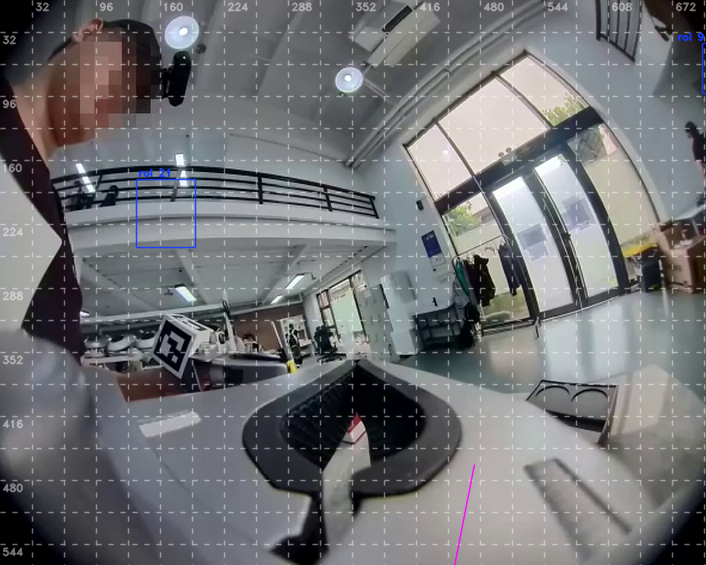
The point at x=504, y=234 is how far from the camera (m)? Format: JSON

{"result_m": 2.32}

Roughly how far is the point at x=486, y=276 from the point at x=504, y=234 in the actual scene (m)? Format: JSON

{"result_m": 0.79}

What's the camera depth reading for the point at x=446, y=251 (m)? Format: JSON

{"result_m": 2.94}

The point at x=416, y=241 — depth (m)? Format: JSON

{"result_m": 3.40}

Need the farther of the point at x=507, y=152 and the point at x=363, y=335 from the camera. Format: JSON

{"result": "point at x=363, y=335"}

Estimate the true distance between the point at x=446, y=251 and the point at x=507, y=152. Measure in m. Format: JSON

{"result_m": 2.06}

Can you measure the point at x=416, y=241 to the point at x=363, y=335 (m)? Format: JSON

{"result_m": 3.19}

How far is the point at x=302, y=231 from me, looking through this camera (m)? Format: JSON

{"result_m": 2.63}

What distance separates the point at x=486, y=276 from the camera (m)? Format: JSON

{"result_m": 2.38}

